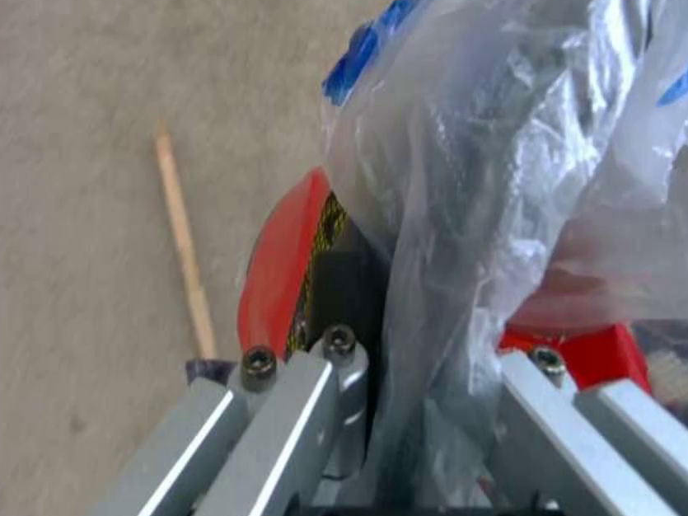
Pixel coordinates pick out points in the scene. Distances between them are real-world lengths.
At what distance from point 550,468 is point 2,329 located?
1.536 feet

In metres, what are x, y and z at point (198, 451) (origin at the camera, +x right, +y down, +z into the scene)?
(-0.026, 0.026, 0.072)

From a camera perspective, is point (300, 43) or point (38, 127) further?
point (300, 43)

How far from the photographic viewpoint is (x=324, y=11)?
0.509 metres

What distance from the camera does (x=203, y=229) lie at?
0.436 meters

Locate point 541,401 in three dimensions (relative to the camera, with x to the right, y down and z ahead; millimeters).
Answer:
(37, 20, 76)

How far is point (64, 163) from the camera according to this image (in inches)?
15.65

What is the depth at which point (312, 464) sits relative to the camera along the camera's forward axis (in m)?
0.078

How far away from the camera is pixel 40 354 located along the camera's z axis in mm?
382

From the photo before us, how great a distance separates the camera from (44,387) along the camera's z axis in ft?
1.250

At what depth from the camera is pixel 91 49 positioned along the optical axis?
1.336 feet

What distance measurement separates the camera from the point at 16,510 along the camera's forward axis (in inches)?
14.51

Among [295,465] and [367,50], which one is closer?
[295,465]

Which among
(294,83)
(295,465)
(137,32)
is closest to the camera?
(295,465)

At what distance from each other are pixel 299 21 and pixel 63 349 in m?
0.377

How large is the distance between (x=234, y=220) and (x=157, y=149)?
0.322 ft

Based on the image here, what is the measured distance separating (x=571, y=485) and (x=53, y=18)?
0.510 m

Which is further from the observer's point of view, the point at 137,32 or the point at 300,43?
the point at 300,43

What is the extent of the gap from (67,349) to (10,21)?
247mm

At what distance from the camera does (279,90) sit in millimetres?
473

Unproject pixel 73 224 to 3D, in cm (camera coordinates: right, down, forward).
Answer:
(-27.5, -2.5, 40.0)

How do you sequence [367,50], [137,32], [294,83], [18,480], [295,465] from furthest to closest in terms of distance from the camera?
[294,83]
[137,32]
[18,480]
[367,50]
[295,465]

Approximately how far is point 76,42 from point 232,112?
16.4 cm
